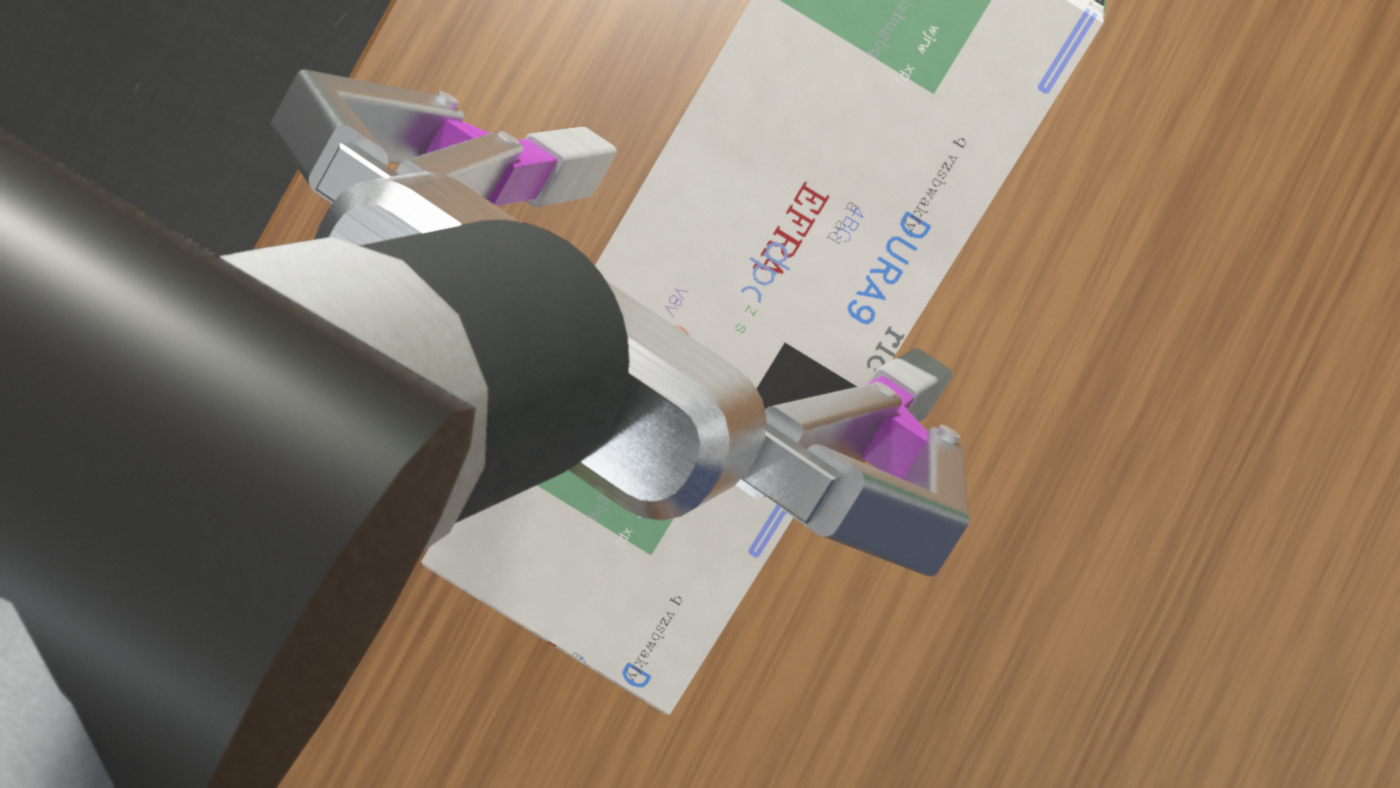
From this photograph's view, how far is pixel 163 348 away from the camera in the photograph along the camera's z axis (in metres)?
0.33

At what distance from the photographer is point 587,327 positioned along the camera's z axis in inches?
18.03

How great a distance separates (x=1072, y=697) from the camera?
0.91 m

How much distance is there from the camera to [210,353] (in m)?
0.33

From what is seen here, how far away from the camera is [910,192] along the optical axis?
58.9 centimetres

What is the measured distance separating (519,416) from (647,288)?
0.581 ft

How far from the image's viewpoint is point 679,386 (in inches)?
18.87

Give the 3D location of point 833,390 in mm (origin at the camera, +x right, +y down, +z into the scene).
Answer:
(28, -1, 601)

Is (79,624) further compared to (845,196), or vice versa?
(845,196)

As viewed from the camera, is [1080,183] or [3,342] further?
[1080,183]

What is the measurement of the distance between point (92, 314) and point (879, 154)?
11.27 inches

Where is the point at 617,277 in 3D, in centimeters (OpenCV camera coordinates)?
(-1.7, -2.4, 60.2)

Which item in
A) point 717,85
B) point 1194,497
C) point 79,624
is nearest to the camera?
point 79,624

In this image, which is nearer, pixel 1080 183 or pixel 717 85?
pixel 717 85

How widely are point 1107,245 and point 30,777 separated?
65.1 cm

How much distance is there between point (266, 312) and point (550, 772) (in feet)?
1.89

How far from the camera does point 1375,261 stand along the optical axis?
929 millimetres

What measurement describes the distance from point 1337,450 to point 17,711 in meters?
0.66

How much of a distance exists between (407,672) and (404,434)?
0.58 m

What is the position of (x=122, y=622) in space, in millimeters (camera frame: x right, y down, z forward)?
(-63, 25, 316)

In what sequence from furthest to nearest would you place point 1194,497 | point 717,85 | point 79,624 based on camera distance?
point 1194,497 → point 717,85 → point 79,624

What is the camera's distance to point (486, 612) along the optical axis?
0.91 metres

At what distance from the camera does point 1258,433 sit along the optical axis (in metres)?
0.92
